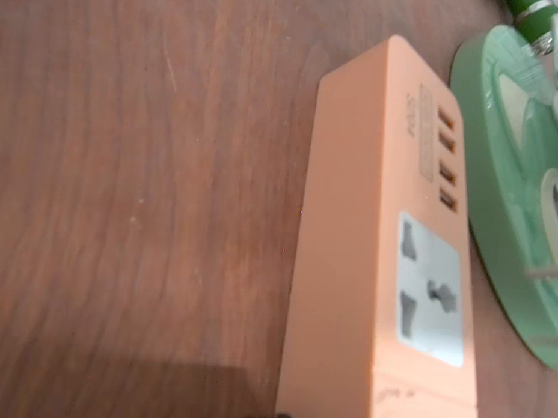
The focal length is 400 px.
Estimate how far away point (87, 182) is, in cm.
8.3
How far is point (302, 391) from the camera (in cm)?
9.4
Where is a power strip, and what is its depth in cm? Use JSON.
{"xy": [376, 382], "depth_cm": 8.2}
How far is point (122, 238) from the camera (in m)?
0.085
